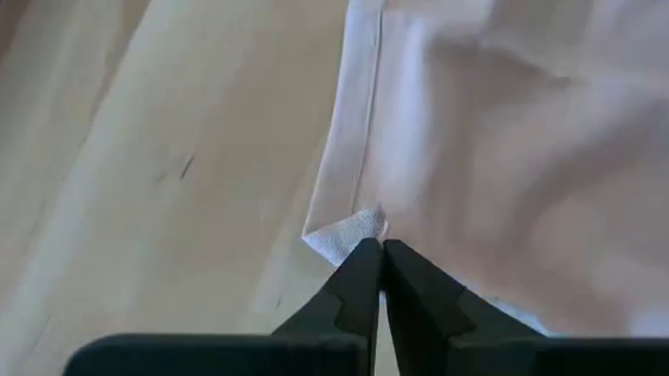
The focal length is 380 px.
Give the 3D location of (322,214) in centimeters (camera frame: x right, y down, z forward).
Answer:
(-0.5, 1.1, 15.2)

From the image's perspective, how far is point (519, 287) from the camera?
143 millimetres

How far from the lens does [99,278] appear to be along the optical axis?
0.157m

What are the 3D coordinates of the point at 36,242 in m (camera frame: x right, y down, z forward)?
(-0.120, 0.022, 0.158)

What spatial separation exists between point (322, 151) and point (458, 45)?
0.066 m

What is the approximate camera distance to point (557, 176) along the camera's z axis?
141 mm

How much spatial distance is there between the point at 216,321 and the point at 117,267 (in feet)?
0.149

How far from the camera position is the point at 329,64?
154 mm

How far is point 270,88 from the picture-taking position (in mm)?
154

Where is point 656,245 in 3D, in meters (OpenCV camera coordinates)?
(0.122, 0.022, 0.138)

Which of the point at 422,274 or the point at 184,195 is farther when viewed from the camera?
the point at 184,195

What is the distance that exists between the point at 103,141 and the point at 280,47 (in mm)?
80

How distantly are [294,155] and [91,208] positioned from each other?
3.34 inches

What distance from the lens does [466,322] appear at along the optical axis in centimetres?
6.0

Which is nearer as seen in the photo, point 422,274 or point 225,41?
point 422,274

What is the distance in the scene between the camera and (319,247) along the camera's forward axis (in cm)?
15.2

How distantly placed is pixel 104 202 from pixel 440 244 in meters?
0.134

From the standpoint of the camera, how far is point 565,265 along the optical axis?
5.57 inches

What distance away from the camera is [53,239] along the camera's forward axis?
15.8cm

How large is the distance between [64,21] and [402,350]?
176 millimetres
